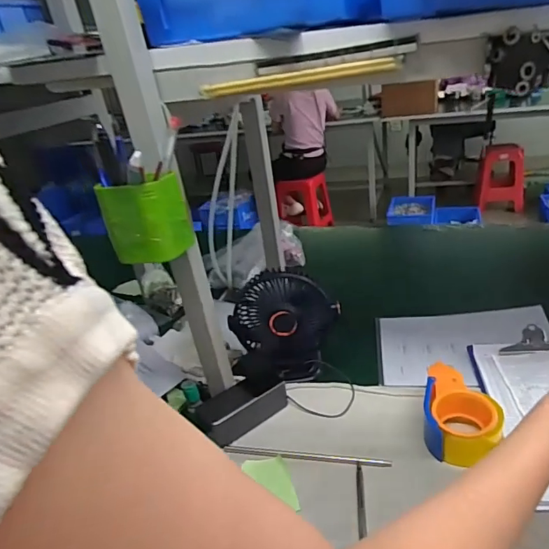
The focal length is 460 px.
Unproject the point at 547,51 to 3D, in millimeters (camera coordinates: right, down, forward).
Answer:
(237, -189, 407)

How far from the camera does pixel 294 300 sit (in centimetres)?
70.9

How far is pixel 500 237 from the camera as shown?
1.31 m

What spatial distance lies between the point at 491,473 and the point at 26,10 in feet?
3.18

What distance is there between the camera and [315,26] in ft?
1.55

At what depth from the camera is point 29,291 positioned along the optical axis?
0.264 feet

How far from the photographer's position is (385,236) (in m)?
1.37

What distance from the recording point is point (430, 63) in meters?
0.45

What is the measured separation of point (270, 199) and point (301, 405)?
400 millimetres

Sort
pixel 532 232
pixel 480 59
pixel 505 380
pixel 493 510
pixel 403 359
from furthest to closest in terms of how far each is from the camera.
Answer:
pixel 532 232
pixel 403 359
pixel 505 380
pixel 480 59
pixel 493 510

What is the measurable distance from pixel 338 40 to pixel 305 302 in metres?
0.35

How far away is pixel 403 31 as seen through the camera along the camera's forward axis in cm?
44.2

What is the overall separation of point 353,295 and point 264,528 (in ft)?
4.20

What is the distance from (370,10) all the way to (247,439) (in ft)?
1.78

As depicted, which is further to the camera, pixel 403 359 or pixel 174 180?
pixel 403 359

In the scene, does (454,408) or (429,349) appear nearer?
(454,408)

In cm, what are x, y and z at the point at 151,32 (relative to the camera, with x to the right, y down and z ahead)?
(-12.6, -24.9, 54.5)

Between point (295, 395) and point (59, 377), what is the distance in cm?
65.4

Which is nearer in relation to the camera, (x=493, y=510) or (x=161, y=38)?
(x=493, y=510)

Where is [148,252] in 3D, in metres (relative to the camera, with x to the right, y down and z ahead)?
(-0.132, -0.019, 0.516)

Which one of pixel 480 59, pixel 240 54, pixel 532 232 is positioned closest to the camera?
pixel 480 59

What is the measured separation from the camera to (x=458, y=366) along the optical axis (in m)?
0.72

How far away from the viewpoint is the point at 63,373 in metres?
0.08
